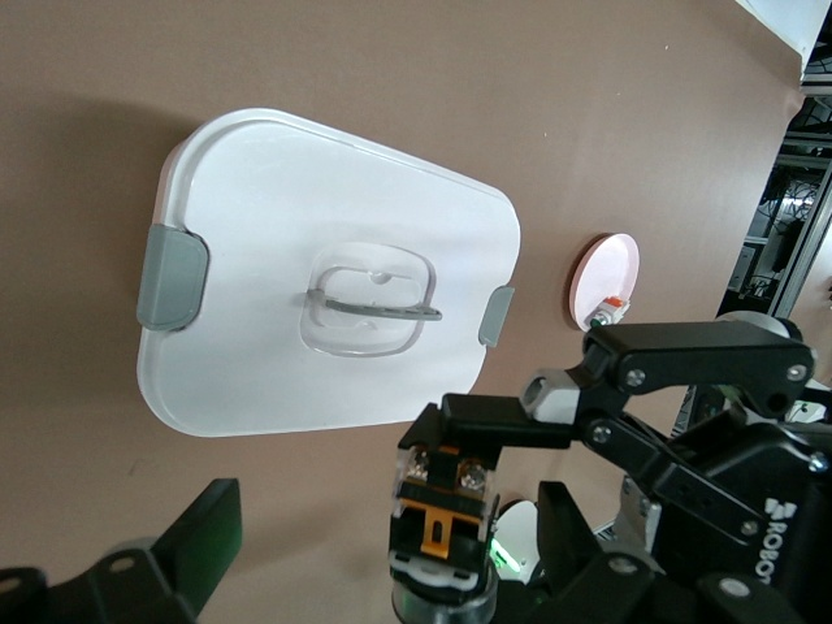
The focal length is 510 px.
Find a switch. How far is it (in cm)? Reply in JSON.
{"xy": [446, 515], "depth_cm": 16.1}
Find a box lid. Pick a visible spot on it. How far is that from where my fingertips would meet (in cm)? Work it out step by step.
Where the fingertips would meet: at (388, 508), depth ≈ 16.4 cm
Box lid: at (324, 194), depth ≈ 35.5 cm
Forward = object depth - fingertip depth = 35.5 - 16.4 = 19.1 cm
Right of the fingertips ≈ -5.7 cm
Down from the fingertips ≈ -14.9 cm
Straight-line distance = √(forward² + right² + down²) = √(19.1² + (-5.7)² + (-14.9)²) = 24.9 cm
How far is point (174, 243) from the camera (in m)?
0.303
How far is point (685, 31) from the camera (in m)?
0.804
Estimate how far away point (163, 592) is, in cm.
9.6
